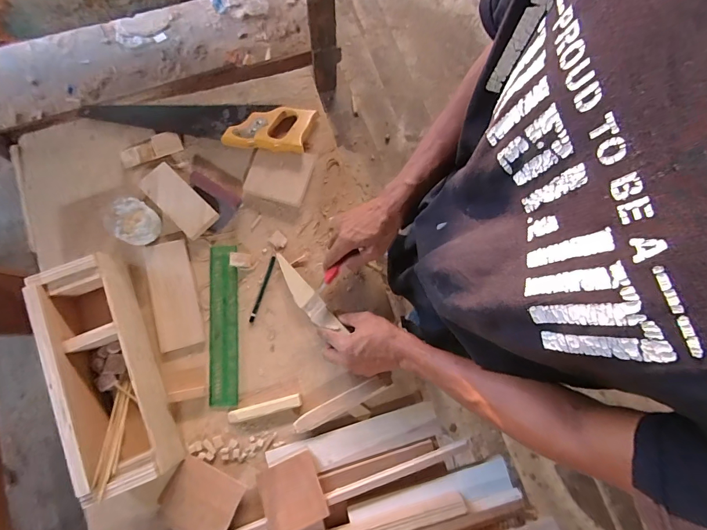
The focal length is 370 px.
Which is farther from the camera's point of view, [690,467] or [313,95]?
[313,95]

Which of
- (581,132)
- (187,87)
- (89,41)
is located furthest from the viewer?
(89,41)

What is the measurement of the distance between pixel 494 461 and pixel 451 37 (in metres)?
1.60

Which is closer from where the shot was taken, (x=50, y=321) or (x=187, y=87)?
(x=50, y=321)

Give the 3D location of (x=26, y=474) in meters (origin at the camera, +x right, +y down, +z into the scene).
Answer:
(-1.046, 0.672, 1.192)

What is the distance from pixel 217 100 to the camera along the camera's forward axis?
0.67 meters

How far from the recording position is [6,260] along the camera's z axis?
141.4 cm

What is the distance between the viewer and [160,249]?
60.5 cm

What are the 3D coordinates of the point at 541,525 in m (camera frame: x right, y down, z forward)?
(0.259, 0.359, 0.513)

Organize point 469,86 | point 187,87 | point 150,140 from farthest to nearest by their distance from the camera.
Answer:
point 187,87, point 150,140, point 469,86

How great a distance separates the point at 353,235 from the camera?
1.708ft

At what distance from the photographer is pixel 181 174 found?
0.64 m

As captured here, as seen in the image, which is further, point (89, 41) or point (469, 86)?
point (89, 41)

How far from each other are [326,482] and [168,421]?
0.24 m

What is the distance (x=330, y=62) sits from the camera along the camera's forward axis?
1.36 metres

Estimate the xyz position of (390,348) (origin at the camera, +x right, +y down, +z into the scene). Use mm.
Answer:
(50, 114, 505)

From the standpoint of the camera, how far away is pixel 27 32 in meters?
0.97

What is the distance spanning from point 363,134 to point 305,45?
483 mm

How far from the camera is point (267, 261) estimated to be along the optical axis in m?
0.61

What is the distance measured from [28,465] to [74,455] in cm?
108.7

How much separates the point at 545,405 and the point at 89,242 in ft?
2.29

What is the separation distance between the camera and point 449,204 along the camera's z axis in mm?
405

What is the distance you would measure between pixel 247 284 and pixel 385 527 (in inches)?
15.77
